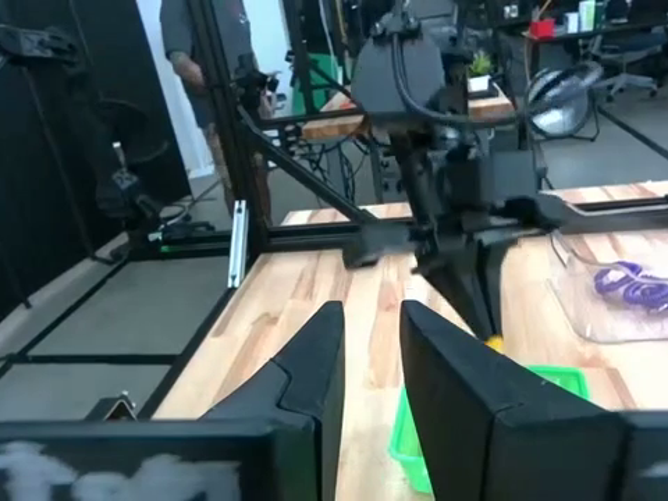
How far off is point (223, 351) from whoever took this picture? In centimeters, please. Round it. Depth: 59 centimeters.
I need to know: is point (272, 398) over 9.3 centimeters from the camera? nope
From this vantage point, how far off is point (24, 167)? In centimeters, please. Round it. That's 261 centimeters.
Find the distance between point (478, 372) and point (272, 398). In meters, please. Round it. About 0.03 meters, straight-line.
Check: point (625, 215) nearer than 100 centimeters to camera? yep
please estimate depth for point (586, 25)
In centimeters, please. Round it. Its depth is about 355 centimeters.
